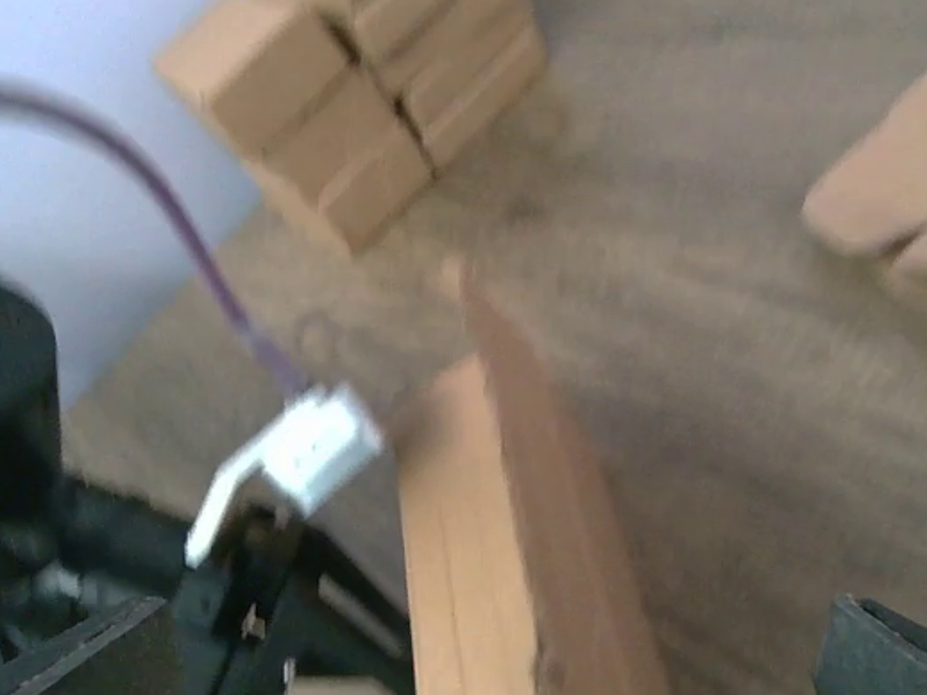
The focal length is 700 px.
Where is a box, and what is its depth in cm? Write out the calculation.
Location: (253, 61)
Edges: (198, 114), (307, 10)
Size in the image = sqrt((307 - 198)^2 + (114 - 10)^2) = 151 px
Actual size ≈ 9.9 cm
Depth = focal length * actual size / size in the image = 700 * 9.9 / 151 = 45.9 cm
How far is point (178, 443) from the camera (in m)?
0.519
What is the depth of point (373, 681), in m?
0.240
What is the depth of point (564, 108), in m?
0.534
